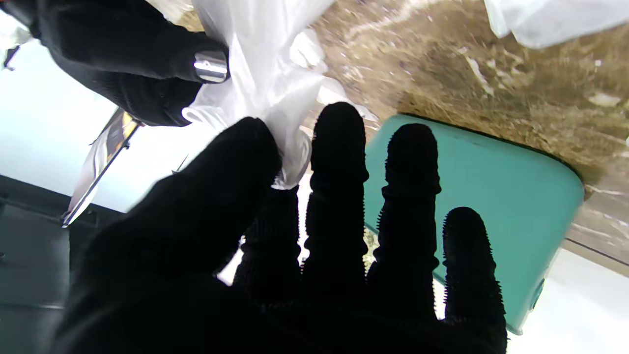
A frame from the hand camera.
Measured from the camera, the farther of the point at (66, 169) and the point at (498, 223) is the point at (66, 169).
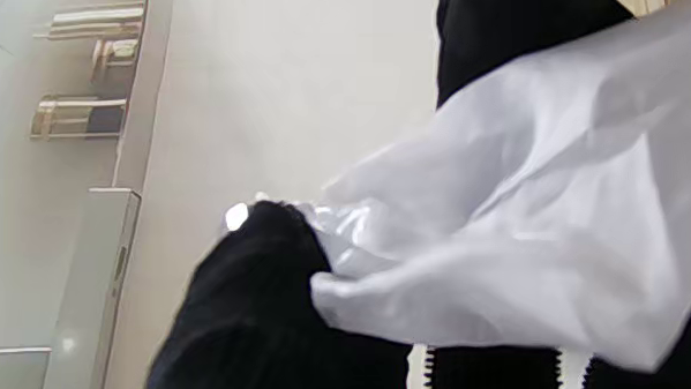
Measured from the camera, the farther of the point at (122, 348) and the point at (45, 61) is the point at (45, 61).
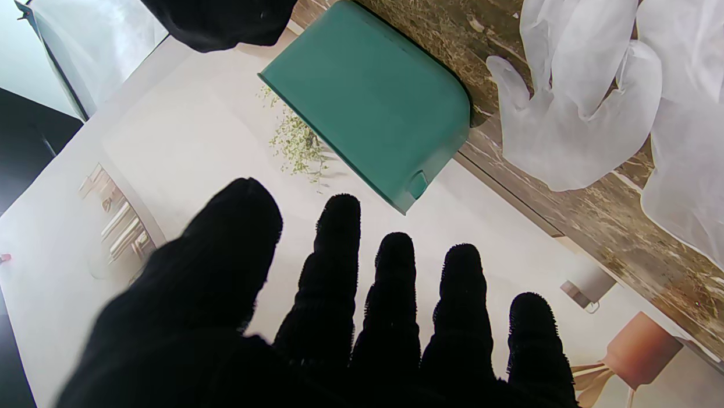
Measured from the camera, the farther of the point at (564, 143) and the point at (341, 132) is the point at (341, 132).
